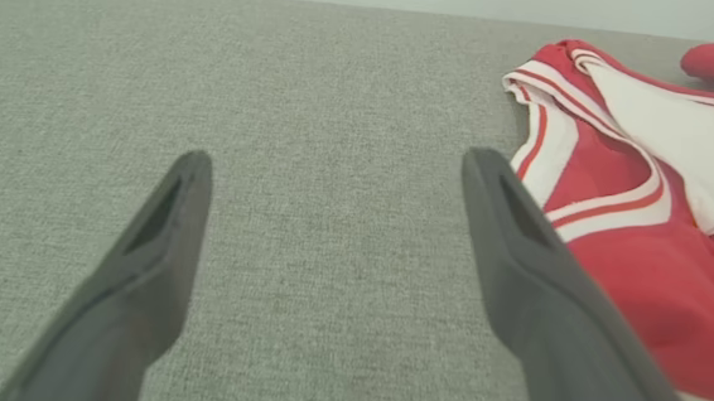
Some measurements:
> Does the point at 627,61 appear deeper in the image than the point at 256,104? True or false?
True
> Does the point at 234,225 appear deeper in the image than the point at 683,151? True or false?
False
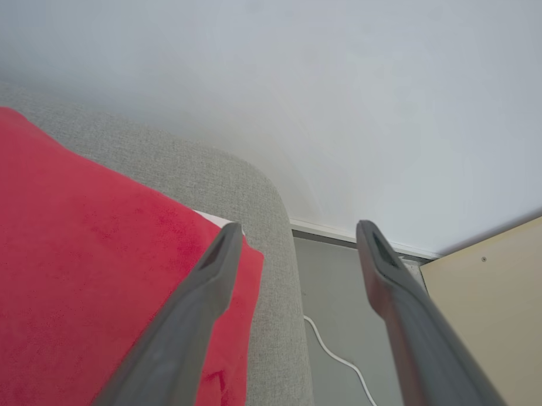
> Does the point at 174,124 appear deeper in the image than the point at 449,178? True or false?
False
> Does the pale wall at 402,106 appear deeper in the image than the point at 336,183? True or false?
False
